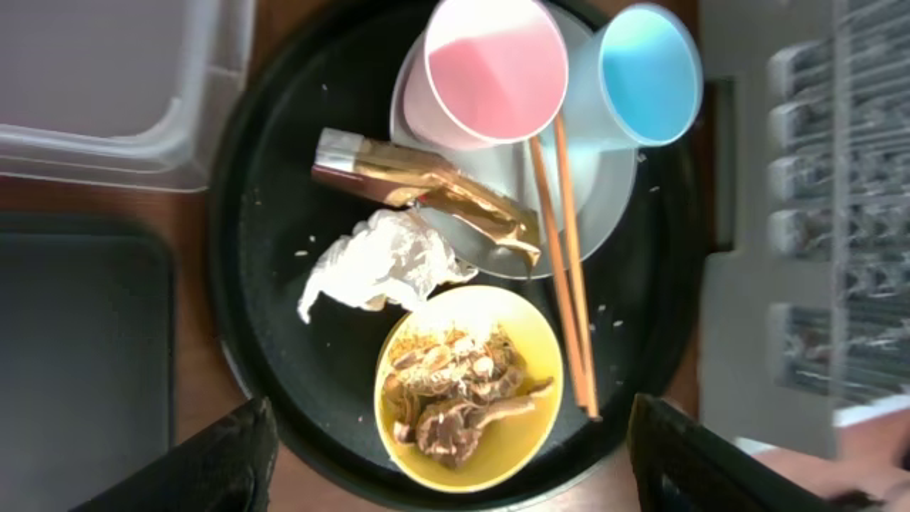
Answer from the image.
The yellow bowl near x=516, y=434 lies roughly 21.9 cm from the fingertips.
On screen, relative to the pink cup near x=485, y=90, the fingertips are lower.
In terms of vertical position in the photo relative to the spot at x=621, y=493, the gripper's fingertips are further up.
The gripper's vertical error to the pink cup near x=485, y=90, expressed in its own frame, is 4.3 cm up.
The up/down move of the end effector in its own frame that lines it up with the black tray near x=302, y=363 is 10.6 cm down.
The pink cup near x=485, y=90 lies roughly 20.2 cm from the fingertips.
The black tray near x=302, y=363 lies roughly 20.4 cm from the fingertips.
